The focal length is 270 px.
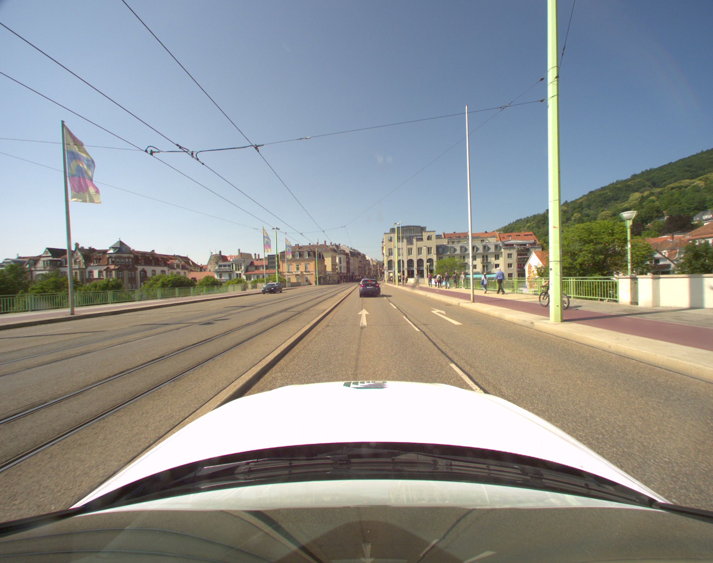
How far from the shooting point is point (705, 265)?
4193 centimetres

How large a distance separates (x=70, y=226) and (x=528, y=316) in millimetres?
21695

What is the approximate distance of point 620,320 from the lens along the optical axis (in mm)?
7246

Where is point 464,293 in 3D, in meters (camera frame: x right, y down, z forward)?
(7.81, 1.00, 20.27)

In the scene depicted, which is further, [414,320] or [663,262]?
[663,262]

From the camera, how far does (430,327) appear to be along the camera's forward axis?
26.6 ft

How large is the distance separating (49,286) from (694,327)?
87.9 metres

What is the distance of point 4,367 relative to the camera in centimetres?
486

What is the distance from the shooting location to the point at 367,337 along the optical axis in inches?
273

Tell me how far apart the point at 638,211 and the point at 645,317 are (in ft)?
16.3

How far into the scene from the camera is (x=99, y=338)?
7.26 metres

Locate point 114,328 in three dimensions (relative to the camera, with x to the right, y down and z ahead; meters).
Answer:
(-9.11, 1.77, 9.84)

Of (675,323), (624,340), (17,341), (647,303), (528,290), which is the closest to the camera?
(624,340)

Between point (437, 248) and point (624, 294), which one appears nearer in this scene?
point (624, 294)

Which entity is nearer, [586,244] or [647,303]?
[647,303]

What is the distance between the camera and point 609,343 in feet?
17.3

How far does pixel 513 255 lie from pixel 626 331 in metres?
78.4

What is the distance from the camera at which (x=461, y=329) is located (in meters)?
7.76

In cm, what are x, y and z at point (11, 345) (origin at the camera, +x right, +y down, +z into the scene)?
(-968, 179, 737)

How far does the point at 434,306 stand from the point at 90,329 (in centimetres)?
1452

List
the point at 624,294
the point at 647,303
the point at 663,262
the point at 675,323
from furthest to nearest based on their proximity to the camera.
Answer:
the point at 663,262 → the point at 624,294 → the point at 647,303 → the point at 675,323

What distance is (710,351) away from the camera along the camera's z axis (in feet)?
14.2

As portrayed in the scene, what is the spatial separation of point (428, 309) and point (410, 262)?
67.3 meters
